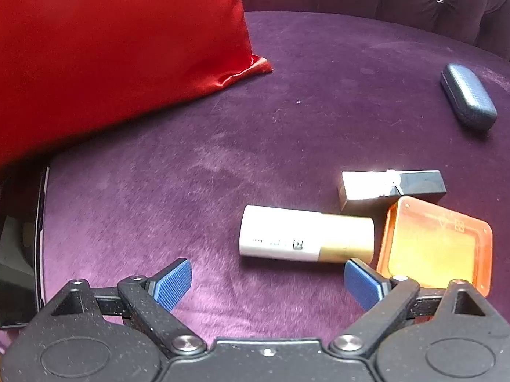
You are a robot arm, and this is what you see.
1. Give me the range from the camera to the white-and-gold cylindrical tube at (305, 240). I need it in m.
0.15 metres
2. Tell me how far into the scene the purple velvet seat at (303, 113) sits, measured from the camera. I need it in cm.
22 centimetres
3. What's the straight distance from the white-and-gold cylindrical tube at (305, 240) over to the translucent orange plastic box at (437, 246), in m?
0.08 metres
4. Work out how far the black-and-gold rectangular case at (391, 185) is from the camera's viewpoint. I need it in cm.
17 centimetres
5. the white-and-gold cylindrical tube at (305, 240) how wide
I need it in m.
0.03 metres
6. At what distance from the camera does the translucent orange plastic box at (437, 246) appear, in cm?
15 centimetres
